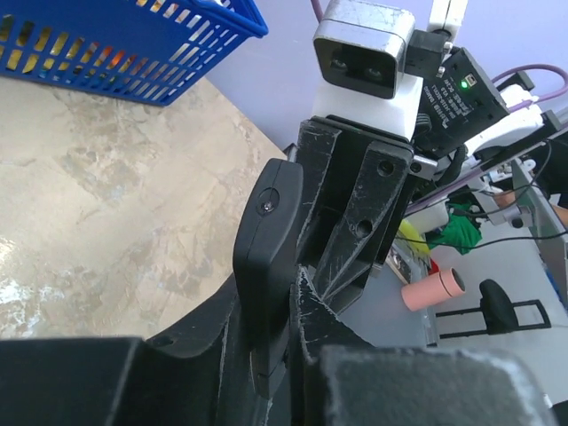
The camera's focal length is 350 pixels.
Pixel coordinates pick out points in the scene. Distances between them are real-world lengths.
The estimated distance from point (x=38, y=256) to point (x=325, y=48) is thirty-three centimetres.
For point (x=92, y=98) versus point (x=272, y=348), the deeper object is point (x=92, y=98).
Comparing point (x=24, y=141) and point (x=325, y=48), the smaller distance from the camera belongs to point (x=325, y=48).
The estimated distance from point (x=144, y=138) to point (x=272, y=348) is forty-six centimetres.
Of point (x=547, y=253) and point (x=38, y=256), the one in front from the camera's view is point (x=38, y=256).
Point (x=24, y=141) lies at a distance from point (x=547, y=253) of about ninety-six centimetres.
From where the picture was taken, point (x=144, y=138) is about fifty centimetres away.
